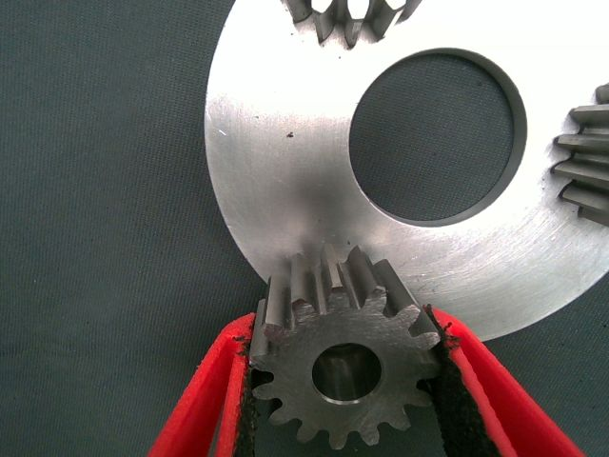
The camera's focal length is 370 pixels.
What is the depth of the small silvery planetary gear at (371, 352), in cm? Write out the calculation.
Actual size ≈ 4.0 cm
Edge pixels: (254, 328), (439, 367)
Size in the image = sqrt((439 - 254)^2 + (367 - 328)^2) = 189 px
Depth = focal length * actual size / size in the image = 370 * 4.0 / 189 = 7.8 cm
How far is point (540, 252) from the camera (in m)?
0.112
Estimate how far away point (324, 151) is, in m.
0.107
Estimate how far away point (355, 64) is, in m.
0.100
